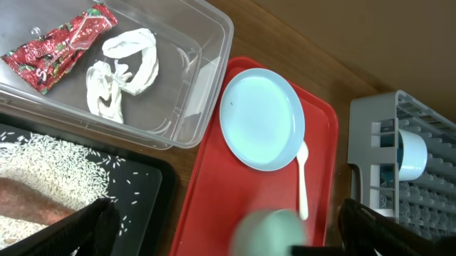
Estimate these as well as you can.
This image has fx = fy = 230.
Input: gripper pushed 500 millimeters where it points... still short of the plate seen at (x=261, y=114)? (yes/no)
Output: no
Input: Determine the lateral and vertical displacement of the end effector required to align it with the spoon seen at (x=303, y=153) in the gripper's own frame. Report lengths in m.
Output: 0.149 meters right, then 0.173 meters down
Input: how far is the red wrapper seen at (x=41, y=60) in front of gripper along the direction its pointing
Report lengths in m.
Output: 0.210 meters
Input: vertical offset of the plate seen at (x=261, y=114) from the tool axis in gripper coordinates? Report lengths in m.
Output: 0.092 meters down
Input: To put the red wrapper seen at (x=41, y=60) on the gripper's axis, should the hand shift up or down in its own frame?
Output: up
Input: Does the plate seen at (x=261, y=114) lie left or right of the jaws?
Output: right
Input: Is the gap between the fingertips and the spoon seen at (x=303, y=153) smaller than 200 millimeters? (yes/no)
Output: no
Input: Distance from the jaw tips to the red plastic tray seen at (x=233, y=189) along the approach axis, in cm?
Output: 22.9 centimeters
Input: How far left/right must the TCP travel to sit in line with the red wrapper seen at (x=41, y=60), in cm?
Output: 22.3 centimeters left
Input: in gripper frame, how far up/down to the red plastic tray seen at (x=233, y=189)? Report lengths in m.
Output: 0.187 meters down
